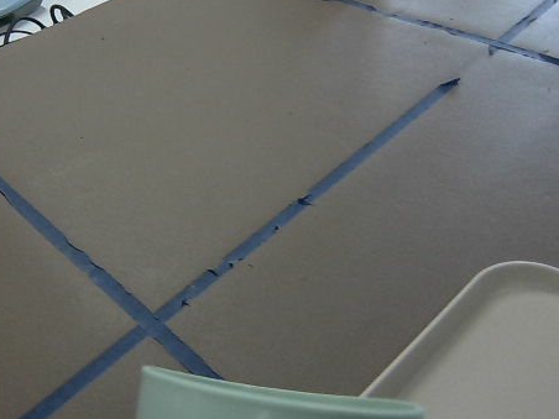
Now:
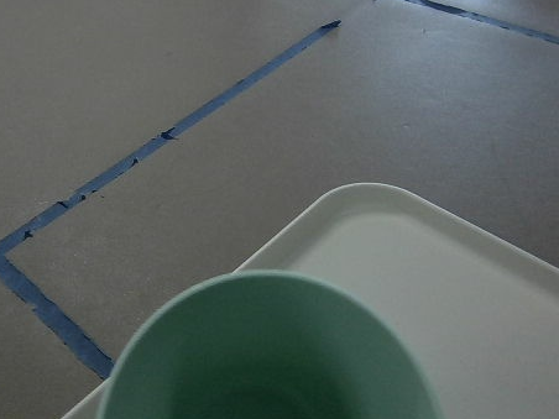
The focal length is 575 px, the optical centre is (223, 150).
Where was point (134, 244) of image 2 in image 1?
[289, 317]
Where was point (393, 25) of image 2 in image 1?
[515, 83]
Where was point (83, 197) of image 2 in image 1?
[231, 265]
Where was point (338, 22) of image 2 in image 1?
[457, 80]
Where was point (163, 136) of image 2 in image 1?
[300, 202]
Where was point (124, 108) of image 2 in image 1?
[256, 170]
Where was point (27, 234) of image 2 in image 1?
[184, 303]
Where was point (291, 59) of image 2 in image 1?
[415, 120]
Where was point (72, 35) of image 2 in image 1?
[192, 92]
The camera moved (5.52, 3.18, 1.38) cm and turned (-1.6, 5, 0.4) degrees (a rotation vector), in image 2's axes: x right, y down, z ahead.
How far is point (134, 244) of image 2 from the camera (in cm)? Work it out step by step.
Same point in image 1: (289, 317)
Lens distortion: small
Without the rotation = (289, 317) rotated by (1.6, -5, -0.4) degrees = (239, 298)
Parallax in x = 239 - 134 = 105 px
Pixels from centre = 239 - 223 = 16 px
Depth = (focal length * move right - pixels from centre * move ahead) / parallax = (575 * 5.52 - 16 * 1.38) / 105 = (3174 - 22.08) / 105 = 3151.92 / 105 = 30.0 cm
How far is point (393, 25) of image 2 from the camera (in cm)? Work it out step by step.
Same point in image 1: (515, 83)
Lens distortion: small
Without the rotation = (515, 83) rotated by (1.6, -5, -0.4) degrees = (455, 68)
Parallax in x = 455 - 393 = 62 px
Pixels from centre = 455 - 223 = 232 px
Depth = (focal length * move right - pixels from centre * move ahead) / parallax = (575 * 5.52 - 232 * 1.38) / 62 = (3174 - 320.16) / 62 = 2853.84 / 62 = 46.0 cm
